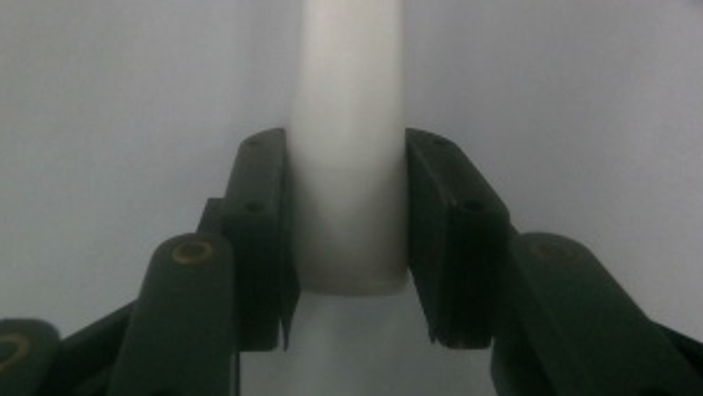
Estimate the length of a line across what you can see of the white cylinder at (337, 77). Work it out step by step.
True size ≈ 1.6 cm
Edges: (298, 78), (400, 77)
Apparent size = sqrt((400 - 298)^2 + (78 - 77)^2) = 102 px
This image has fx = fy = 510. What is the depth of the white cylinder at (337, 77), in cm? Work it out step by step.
Depth = focal length * true size / apparent size = 510 * 1.6 / 102 = 8.0 cm
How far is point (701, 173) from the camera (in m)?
0.115
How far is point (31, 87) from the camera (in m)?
0.114
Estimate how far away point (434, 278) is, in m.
0.074
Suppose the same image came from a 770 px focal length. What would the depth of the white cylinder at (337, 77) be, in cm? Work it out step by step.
Depth = focal length * true size / apparent size = 770 * 1.6 / 102 = 12.1 cm
